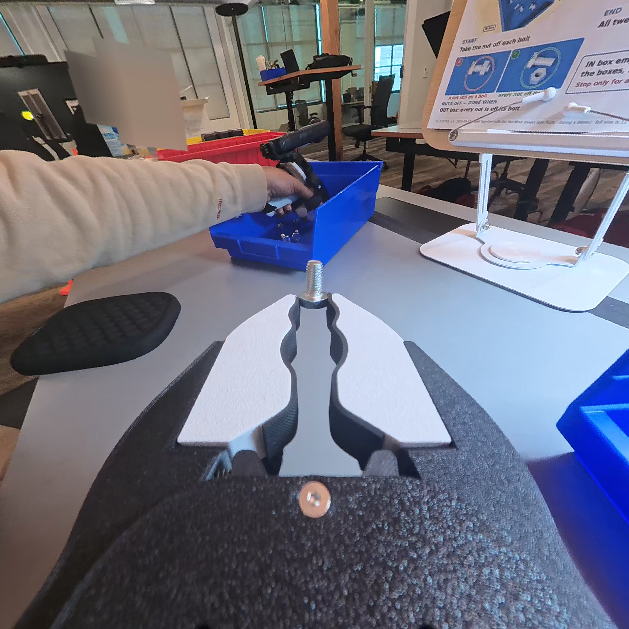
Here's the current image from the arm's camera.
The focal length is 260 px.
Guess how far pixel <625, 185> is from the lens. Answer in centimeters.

26.6 centimeters

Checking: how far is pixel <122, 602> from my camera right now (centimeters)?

3.8 centimeters

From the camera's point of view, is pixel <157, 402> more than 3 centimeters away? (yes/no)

yes

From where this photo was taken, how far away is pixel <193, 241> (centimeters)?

57.6 centimeters

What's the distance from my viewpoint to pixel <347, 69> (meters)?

2.690 meters

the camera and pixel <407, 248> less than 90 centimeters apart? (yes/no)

yes

